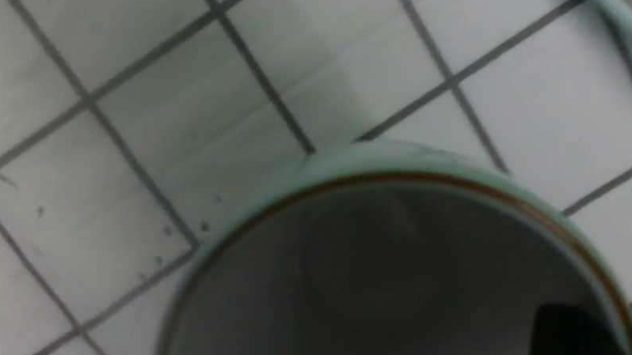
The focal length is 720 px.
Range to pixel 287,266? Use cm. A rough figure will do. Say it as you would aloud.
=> eighteen centimetres
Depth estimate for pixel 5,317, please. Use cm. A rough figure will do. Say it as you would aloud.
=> twenty centimetres
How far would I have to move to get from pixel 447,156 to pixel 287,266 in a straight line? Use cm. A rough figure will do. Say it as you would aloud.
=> five centimetres
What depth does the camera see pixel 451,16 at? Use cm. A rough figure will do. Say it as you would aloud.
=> eighteen centimetres
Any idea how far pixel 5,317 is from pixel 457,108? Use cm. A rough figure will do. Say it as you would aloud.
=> fourteen centimetres
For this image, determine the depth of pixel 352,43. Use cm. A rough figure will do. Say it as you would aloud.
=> eighteen centimetres
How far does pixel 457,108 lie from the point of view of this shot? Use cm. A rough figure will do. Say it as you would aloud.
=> nineteen centimetres
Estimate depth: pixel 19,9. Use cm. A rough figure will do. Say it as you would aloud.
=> eighteen centimetres
